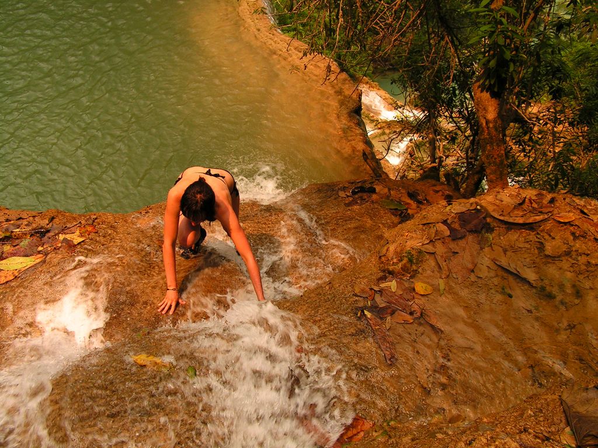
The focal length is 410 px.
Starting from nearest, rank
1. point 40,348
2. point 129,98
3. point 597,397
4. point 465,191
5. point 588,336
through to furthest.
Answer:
point 597,397 → point 588,336 → point 40,348 → point 465,191 → point 129,98

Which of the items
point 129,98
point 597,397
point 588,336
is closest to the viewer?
point 597,397

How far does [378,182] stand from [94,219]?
9.91 feet

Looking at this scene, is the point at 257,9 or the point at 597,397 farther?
the point at 257,9

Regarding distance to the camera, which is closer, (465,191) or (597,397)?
(597,397)

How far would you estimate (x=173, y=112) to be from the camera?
6.36 m

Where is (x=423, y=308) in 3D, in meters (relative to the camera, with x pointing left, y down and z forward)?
(-0.80, 0.54, 2.67)

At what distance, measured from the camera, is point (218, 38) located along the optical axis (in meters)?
7.46

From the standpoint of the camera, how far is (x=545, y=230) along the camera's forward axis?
9.23 feet

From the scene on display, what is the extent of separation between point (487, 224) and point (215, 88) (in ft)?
16.7

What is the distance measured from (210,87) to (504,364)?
5.88 metres

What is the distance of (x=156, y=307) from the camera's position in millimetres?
3117

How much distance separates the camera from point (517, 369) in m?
2.36

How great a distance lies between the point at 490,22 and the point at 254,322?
2887 millimetres

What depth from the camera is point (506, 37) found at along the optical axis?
3.17m

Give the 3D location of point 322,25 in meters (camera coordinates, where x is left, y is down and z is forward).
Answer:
(-0.24, -2.05, 4.27)

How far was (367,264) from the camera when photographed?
126 inches

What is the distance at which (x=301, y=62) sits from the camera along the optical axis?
6.91 m

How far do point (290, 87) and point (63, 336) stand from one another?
5.00 metres

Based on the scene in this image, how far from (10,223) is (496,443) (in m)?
4.33

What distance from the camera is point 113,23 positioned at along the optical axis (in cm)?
766

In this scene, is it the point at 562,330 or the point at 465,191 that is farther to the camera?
the point at 465,191

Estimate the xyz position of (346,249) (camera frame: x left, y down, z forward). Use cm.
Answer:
(-44, 25, 391)
